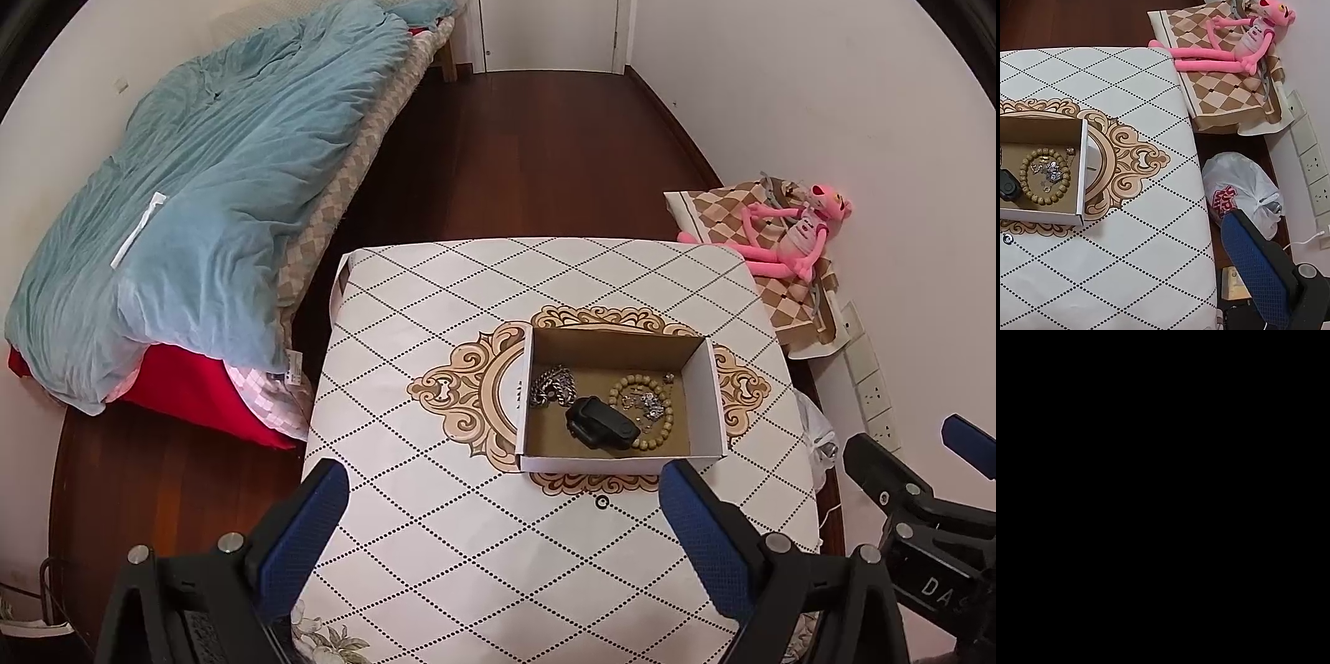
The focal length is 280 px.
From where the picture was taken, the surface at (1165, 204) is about 38 centimetres away.
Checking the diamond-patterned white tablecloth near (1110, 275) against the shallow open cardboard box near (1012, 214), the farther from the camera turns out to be the diamond-patterned white tablecloth.
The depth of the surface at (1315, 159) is 67 centimetres.
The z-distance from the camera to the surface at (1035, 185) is 34 centimetres.
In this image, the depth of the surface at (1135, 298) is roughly 32 centimetres.
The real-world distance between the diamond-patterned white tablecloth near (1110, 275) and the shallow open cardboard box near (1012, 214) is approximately 14 centimetres.
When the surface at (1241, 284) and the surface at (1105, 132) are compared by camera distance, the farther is the surface at (1241, 284).
